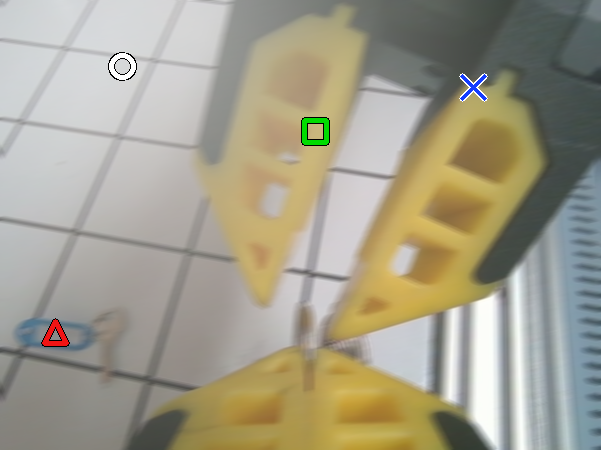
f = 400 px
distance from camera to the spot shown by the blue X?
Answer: About 7.1 cm
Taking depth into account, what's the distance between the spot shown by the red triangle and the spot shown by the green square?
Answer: About 30.3 cm
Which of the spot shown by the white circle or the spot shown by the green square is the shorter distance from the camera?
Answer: The spot shown by the green square
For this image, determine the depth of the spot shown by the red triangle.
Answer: About 29.4 cm
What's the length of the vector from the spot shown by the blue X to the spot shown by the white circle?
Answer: About 42.3 cm
